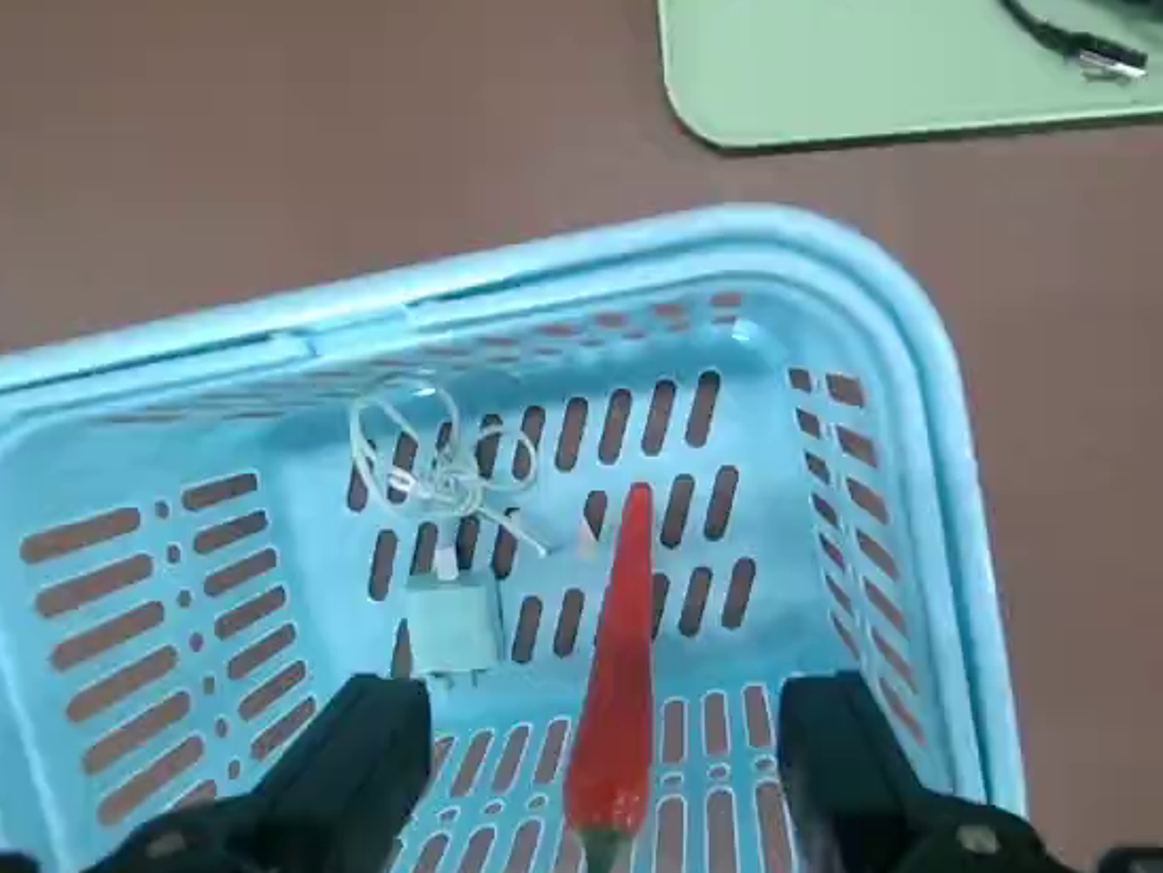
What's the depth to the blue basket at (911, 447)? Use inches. Around 8.7 in.
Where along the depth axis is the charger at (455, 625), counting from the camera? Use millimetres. Around 394 mm.
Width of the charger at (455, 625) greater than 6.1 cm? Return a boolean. False
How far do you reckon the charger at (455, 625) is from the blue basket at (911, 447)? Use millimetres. Around 255 mm.
